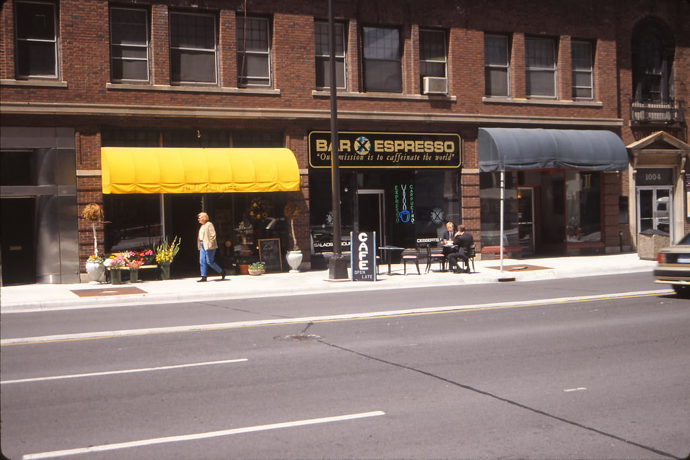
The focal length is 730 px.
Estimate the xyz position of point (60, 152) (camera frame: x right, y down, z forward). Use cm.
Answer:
(-773, -210, 1977)

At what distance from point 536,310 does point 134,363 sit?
24.9 ft

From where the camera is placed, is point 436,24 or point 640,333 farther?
point 436,24

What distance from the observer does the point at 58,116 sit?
1972cm

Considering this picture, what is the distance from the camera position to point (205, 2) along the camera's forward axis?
21391mm

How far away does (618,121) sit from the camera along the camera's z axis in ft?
88.8

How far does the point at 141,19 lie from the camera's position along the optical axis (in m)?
20.8

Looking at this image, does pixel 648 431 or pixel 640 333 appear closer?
pixel 648 431

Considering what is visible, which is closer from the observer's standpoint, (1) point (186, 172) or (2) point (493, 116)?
(1) point (186, 172)

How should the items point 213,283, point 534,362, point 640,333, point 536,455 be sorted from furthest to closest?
point 213,283 → point 640,333 → point 534,362 → point 536,455

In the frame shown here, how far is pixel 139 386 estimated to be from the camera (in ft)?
25.4

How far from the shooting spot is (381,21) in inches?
926

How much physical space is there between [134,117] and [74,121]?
1597mm

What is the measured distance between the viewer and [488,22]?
2498 centimetres

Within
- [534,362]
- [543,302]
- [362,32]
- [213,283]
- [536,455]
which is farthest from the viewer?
[362,32]

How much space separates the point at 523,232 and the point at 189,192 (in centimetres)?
1237

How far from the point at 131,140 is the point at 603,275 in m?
14.0

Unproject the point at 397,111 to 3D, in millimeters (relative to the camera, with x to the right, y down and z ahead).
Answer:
(1719, -3855, 23672)

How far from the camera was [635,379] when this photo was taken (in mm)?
7891

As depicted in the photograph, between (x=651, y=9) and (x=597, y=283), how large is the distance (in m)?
14.6

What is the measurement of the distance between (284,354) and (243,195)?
43.3ft

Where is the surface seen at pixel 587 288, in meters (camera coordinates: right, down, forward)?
(5.72, 1.38, 17.20)

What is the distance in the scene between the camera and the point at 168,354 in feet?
31.3
